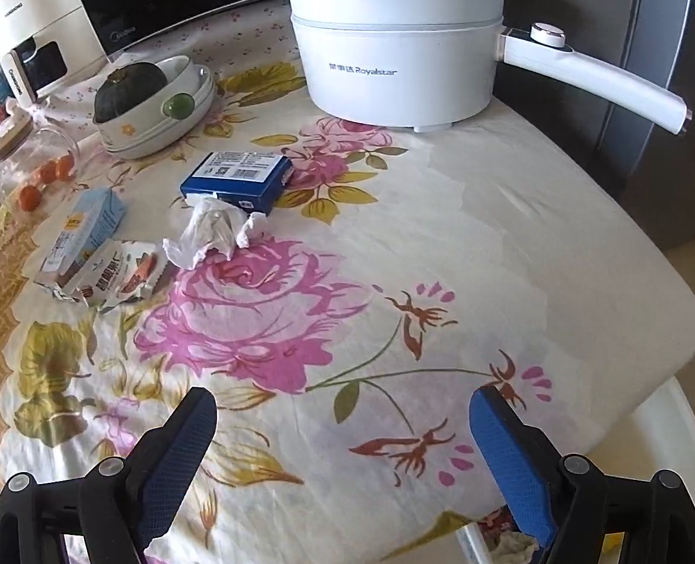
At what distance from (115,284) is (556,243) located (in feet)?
1.215

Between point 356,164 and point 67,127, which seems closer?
point 356,164

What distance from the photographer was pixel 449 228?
0.269 meters

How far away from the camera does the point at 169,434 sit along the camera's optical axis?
3.25 inches

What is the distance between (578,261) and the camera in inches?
9.37

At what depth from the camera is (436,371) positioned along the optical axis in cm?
20.8

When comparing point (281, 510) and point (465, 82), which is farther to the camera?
point (465, 82)

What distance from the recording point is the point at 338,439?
19.1cm

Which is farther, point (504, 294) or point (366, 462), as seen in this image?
point (504, 294)

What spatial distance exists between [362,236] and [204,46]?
41.2cm

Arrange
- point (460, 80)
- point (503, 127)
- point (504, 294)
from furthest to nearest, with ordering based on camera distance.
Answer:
point (503, 127)
point (460, 80)
point (504, 294)

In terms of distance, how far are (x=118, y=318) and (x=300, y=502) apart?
21.2 centimetres

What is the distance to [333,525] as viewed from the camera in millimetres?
163

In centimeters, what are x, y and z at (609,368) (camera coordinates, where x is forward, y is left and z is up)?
(18.9, -17.1, -5.5)

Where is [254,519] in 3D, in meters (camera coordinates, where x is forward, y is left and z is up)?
(0.167, 0.052, -0.132)

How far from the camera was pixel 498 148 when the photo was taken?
1.051ft

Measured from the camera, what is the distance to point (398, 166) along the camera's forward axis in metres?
0.316

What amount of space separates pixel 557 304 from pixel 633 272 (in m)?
0.086

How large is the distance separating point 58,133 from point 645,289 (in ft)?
2.446

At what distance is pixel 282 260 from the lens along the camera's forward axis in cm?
27.0

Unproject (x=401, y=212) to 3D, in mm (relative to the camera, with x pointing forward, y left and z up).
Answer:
(283, -42, 55)

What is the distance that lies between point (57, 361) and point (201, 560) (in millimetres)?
216

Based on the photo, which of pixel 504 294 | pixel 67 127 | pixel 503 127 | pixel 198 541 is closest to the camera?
pixel 198 541
